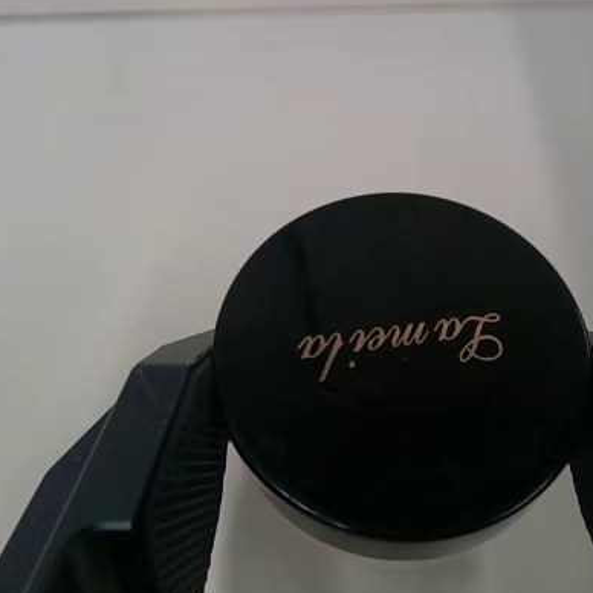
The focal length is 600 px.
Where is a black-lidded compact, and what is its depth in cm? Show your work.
Position in the image: (401, 352)
Endpoints: (288, 224), (516, 514)
Span in pixels = sqrt((516 - 288)^2 + (514 - 224)^2) = 369 px
Physical span: about 4.8 cm
Distance = focal length * physical span / span in pixels = 600 * 4.8 / 369 = 7.8 cm
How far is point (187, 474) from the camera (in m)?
0.066
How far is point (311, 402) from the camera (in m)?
0.073
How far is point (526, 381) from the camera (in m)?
0.074
